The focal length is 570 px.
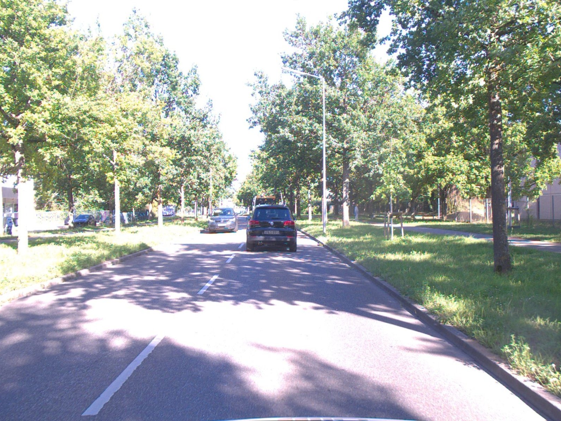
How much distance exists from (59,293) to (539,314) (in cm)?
869

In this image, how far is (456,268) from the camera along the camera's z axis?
12666 mm

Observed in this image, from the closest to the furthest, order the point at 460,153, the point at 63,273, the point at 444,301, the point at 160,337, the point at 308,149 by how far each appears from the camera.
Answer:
the point at 160,337 → the point at 444,301 → the point at 63,273 → the point at 308,149 → the point at 460,153

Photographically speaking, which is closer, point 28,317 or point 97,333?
point 97,333

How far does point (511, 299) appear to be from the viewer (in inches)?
329

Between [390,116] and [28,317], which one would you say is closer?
[28,317]

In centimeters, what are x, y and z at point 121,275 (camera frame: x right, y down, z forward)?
(-393, 153, 1412)

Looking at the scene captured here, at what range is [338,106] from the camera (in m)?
35.2

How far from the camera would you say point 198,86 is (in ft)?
139

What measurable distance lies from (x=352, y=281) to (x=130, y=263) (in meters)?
8.01

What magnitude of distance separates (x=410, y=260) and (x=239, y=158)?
2529 inches

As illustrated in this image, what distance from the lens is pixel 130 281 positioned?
12.7 metres

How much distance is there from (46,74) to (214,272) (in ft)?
26.6

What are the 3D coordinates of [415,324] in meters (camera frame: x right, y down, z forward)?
(1.83, 1.48, 7.64)

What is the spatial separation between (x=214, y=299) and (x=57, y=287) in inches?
177

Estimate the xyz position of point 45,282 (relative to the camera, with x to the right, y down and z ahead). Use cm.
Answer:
(-498, 145, 1211)

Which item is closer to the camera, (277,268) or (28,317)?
(28,317)

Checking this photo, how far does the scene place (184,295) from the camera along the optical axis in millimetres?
10182

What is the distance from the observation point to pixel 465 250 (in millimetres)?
17309

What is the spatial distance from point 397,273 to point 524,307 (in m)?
4.08

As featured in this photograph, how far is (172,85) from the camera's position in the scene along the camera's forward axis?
40.2 m

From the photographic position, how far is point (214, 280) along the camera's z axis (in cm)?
1210

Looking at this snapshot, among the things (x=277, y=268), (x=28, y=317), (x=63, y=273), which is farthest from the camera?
(x=277, y=268)
